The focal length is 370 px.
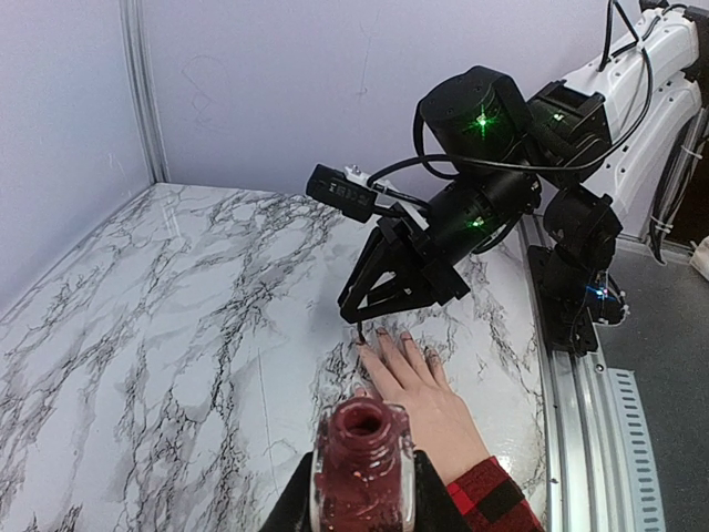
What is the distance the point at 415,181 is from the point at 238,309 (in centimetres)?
36.2

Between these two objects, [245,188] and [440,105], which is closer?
[440,105]

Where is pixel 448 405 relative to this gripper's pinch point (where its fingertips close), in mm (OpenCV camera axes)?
(72, 57, 202)

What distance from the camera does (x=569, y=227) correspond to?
14.17 inches

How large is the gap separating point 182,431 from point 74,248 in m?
0.43

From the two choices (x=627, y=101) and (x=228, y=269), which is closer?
(x=627, y=101)

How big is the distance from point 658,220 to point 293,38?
710 millimetres

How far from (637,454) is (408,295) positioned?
28.7 cm

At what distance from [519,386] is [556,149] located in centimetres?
22.7

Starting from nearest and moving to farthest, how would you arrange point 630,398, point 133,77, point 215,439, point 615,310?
point 215,439 → point 630,398 → point 615,310 → point 133,77

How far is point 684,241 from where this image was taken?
0.54 m

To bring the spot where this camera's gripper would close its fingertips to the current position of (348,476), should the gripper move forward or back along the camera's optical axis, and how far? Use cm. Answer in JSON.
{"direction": "back", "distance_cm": 2.6}

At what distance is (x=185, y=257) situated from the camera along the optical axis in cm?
49.3

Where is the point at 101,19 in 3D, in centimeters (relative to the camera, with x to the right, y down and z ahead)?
(-47.1, -46.0, 45.5)

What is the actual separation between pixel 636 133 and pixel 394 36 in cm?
37.4

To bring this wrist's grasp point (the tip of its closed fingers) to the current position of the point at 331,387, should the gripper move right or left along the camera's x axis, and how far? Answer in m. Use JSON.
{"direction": "left", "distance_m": 0.029}

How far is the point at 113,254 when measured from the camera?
0.50 m

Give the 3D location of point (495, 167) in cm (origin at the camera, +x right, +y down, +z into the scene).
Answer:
(9.7, -7.6, 25.2)

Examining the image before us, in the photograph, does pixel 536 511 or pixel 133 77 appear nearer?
pixel 536 511

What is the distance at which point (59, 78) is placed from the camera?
0.42 metres

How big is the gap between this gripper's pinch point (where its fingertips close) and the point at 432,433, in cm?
19.8

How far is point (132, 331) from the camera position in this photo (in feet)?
1.25

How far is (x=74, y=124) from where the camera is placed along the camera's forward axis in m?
0.48

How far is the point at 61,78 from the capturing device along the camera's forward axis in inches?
16.66

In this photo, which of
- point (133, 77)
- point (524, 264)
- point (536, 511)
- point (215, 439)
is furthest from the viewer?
point (133, 77)

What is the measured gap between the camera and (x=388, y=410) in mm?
72

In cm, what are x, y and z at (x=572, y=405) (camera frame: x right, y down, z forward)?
(21.4, 13.4, 32.3)
